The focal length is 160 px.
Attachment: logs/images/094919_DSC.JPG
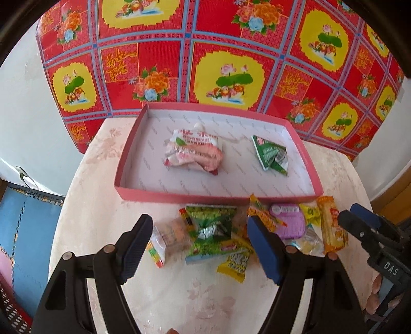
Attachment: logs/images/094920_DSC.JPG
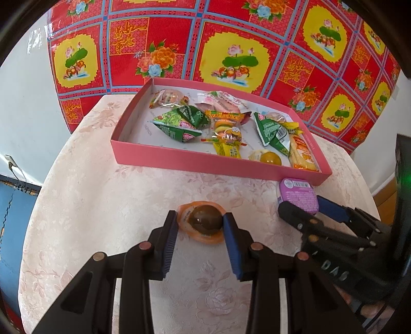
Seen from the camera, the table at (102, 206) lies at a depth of 0.12 m.
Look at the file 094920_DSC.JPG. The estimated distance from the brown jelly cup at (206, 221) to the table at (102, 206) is 0.09 m.
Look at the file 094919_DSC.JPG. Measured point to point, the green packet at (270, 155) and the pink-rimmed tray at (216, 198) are 0.11 m apart.
